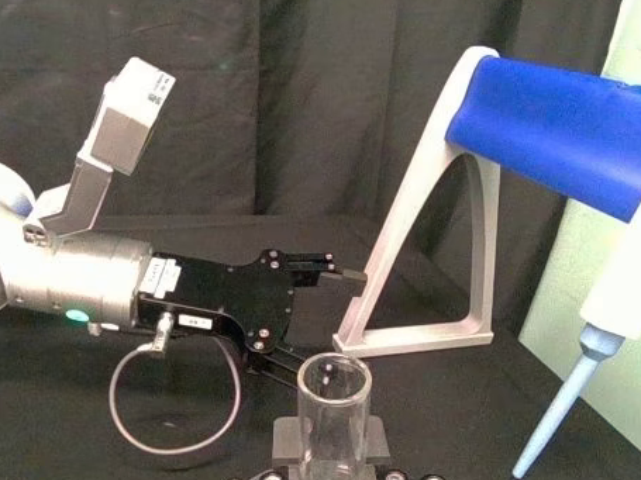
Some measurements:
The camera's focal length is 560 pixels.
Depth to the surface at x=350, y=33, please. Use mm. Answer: 761mm
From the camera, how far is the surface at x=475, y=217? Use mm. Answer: 516mm
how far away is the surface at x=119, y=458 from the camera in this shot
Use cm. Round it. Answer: 37cm
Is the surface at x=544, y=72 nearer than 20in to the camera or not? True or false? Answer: true
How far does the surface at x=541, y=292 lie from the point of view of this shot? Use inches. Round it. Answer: 38in
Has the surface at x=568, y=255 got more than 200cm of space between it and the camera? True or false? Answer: false
